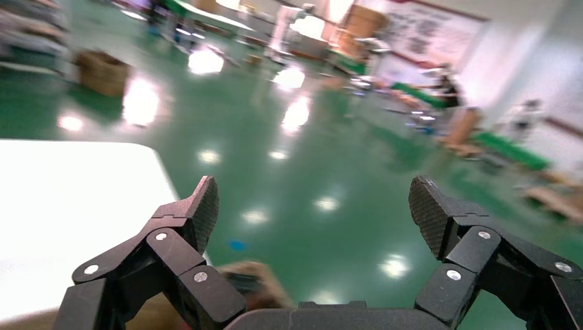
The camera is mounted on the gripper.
Guess how far pixel (x=199, y=280) is from the lens. (in metres)
Answer: 0.08m
Pixel (x=84, y=73) to pixel (x=199, y=280), how far? (in metres)
Answer: 3.24m
Checking: how far is pixel (x=84, y=73) from my camera right now? (in metres)
Answer: 2.63m
